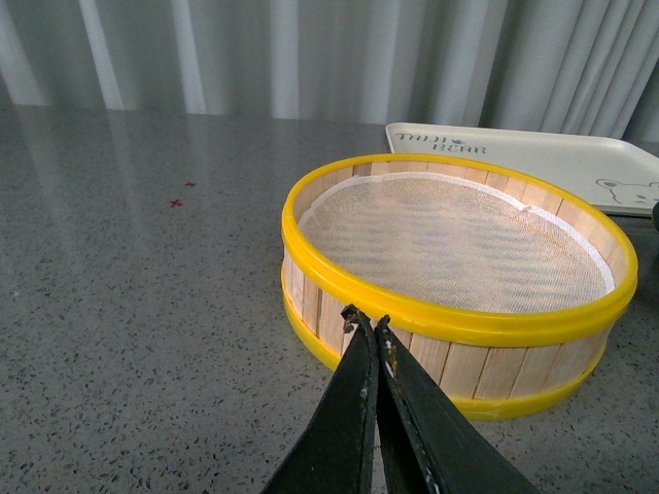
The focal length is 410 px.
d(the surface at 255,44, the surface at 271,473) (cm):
64.9
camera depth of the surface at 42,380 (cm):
22.0
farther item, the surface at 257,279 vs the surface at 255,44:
surface at 255,44
